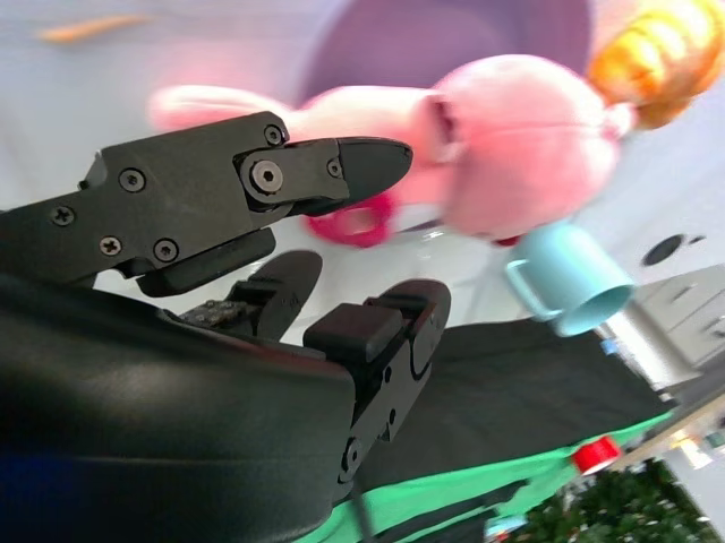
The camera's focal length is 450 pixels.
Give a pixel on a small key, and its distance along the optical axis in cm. I'd need a view that shows the small key, and this one doesn't.
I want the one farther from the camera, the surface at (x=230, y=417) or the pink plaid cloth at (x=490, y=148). No pink plaid cloth in view, so I can't say.
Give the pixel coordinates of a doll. (x=521, y=146)
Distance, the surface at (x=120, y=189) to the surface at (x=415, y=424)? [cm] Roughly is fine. 77 cm.
